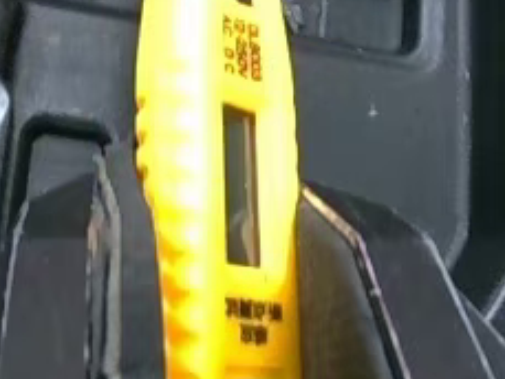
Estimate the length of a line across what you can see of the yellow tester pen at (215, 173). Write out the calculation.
Real span: about 1.7 cm
Edge pixels: (143, 178), (297, 168)
Span in the image = sqrt((297 - 143)^2 + (178 - 168)^2) = 154 px
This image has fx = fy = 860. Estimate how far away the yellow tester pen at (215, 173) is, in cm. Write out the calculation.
Depth = focal length * real span / span in the image = 860 * 1.7 / 154 = 9.5 cm
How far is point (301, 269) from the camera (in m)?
0.09
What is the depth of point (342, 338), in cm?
7.3
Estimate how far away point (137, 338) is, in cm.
6.7
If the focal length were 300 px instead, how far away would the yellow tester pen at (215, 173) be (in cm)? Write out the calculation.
Depth = focal length * real span / span in the image = 300 * 1.7 / 154 = 3.3 cm
